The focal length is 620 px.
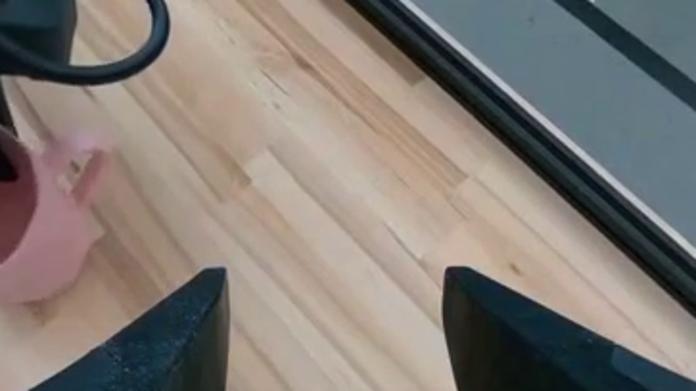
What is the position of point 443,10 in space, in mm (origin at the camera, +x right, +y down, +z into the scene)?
(242, -477, 1630)

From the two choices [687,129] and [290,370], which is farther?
[687,129]

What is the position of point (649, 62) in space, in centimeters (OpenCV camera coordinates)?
(75.2, -33.6, 163.9)

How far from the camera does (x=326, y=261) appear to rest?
0.402 meters

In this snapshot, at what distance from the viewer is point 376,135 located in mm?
447

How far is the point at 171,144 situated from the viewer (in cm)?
42.4

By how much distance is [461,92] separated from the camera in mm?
463

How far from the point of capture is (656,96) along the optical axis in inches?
62.97

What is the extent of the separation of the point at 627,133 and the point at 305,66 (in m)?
1.281

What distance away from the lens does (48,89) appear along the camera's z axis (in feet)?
1.411

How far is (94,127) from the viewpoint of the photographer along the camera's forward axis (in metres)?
0.422

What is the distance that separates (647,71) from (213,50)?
1452 millimetres

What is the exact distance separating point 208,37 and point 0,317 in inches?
9.62

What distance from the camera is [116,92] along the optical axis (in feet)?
1.428

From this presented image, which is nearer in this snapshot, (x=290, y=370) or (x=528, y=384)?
(x=528, y=384)

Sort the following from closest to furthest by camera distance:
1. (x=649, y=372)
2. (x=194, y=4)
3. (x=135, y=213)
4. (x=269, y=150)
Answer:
(x=649, y=372) → (x=135, y=213) → (x=269, y=150) → (x=194, y=4)

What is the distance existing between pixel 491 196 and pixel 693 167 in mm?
1296

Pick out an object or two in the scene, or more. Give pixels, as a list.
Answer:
- pink mug (2,229)
